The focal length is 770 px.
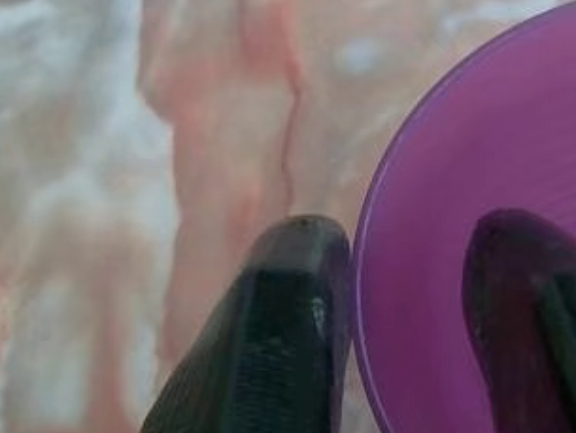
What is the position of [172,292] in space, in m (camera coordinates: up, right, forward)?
(-0.020, -0.030, 0.204)

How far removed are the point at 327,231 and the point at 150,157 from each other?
137 mm

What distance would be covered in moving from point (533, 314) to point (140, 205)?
16.0cm

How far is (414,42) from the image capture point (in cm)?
20.1

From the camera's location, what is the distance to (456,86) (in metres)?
0.110

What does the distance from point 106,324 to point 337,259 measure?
0.438 feet

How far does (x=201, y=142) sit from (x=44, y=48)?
0.075 meters

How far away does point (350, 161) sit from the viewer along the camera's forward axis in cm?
19.6

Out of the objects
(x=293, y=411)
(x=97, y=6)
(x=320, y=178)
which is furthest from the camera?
(x=97, y=6)

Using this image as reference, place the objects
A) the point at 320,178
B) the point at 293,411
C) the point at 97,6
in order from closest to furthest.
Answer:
the point at 293,411 < the point at 320,178 < the point at 97,6

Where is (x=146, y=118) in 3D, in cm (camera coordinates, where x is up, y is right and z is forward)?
(2.9, -4.1, 22.7)

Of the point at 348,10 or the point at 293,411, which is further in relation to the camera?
the point at 348,10

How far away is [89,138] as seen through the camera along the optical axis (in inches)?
9.16

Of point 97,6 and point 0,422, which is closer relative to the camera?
point 0,422

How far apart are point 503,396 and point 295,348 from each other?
0.030 metres

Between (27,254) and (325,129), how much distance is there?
94 mm

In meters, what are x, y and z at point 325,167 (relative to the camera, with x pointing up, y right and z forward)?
(0.013, 0.010, 0.199)

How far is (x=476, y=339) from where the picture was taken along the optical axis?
0.101m

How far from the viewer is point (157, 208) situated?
214 mm

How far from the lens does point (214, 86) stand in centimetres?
22.2

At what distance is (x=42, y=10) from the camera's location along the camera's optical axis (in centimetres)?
26.1

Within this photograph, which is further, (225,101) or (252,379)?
(225,101)

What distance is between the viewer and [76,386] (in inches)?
8.09
